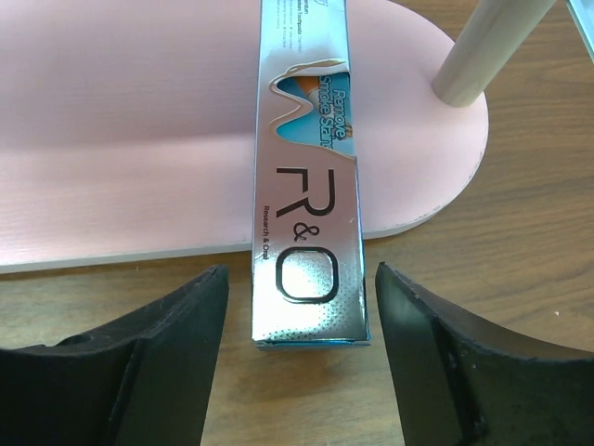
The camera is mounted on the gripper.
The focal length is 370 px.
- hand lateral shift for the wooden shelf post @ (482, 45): right: 93 mm
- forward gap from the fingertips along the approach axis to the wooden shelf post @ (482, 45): 111 mm
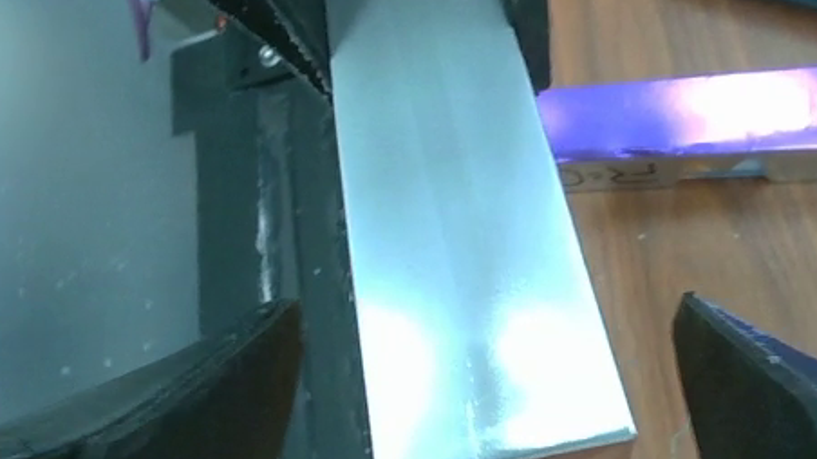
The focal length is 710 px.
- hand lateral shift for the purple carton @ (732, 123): right: 111 mm
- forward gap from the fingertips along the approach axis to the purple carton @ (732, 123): 162 mm
